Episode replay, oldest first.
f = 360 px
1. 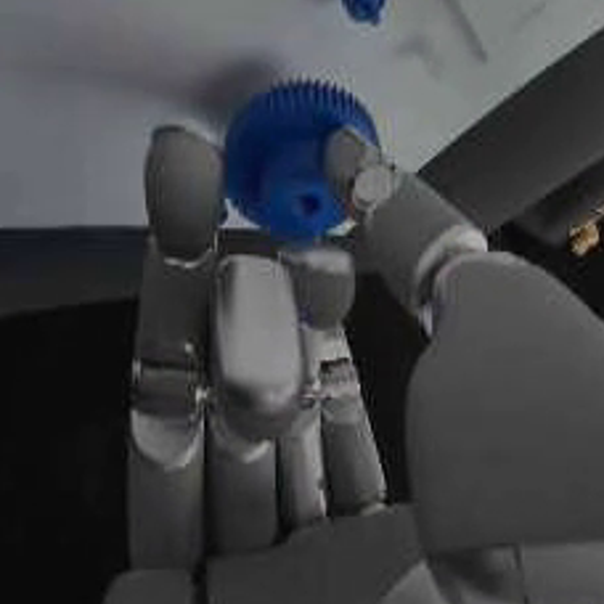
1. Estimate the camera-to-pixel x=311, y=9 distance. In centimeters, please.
approx. 10.9 cm
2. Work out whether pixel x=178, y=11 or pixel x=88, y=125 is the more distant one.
pixel x=88, y=125
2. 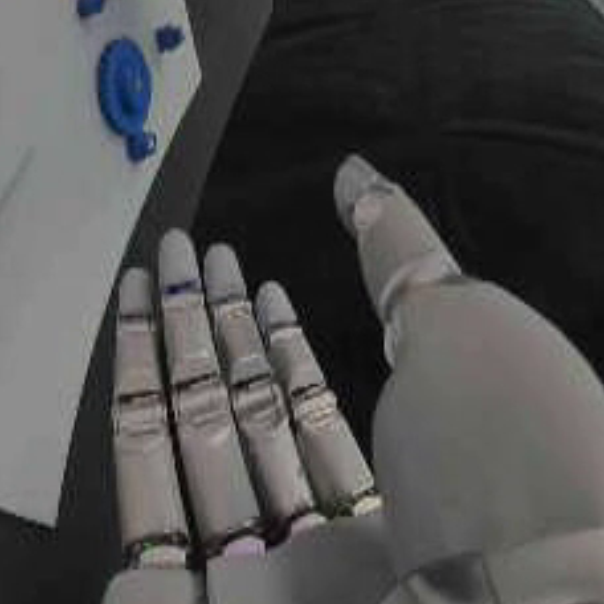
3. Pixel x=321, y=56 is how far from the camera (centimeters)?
approx. 110.6 cm
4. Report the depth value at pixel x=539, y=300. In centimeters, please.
approx. 60.6 cm
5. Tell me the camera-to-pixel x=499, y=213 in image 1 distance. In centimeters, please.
approx. 48.9 cm
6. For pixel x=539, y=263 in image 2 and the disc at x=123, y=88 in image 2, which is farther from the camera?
pixel x=539, y=263 in image 2
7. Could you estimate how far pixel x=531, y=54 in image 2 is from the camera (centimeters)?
approx. 99.8 cm
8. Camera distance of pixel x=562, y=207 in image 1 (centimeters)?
approx. 100.3 cm
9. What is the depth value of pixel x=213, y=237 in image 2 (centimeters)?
approx. 82.3 cm
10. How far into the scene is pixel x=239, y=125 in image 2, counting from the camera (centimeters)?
approx. 100.0 cm
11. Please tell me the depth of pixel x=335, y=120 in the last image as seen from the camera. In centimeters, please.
approx. 93.6 cm
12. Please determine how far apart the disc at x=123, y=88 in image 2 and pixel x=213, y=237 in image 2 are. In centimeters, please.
approx. 58.5 cm
